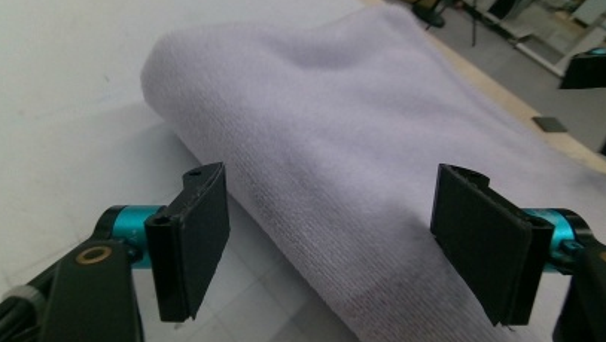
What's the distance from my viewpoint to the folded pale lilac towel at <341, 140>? 10.9 cm.
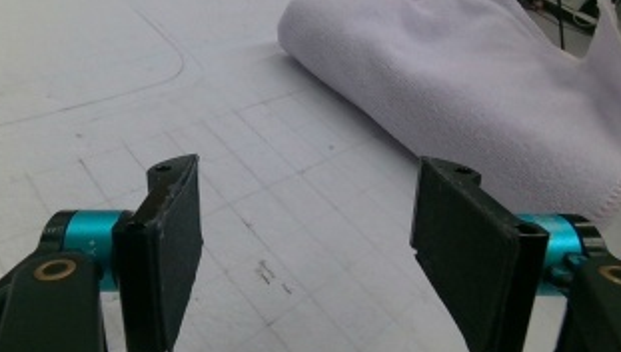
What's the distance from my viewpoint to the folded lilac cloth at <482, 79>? 22.4 cm.
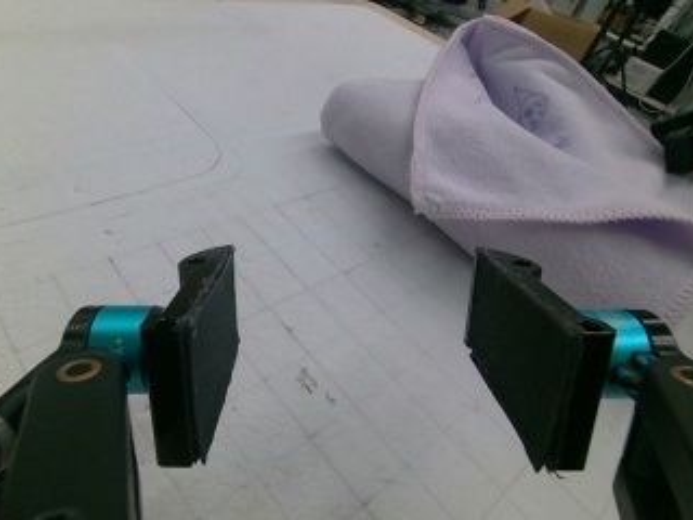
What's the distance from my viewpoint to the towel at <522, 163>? 20.9 cm.
